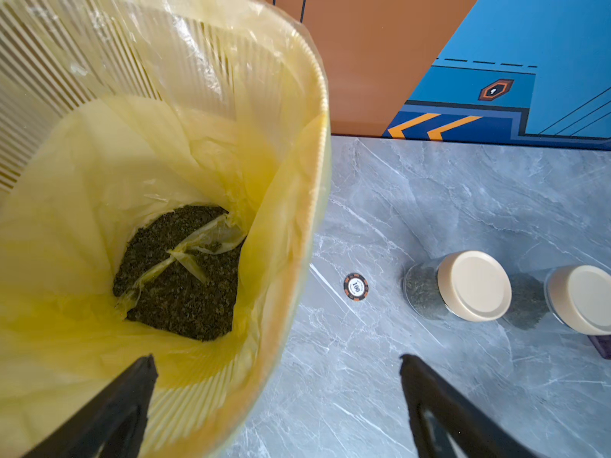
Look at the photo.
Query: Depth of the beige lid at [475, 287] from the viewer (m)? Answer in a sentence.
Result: The beige lid at [475, 287] lies at roughly 0.318 m from the camera.
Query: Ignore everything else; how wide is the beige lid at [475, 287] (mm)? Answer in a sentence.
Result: The true width of the beige lid at [475, 287] is 89 mm.
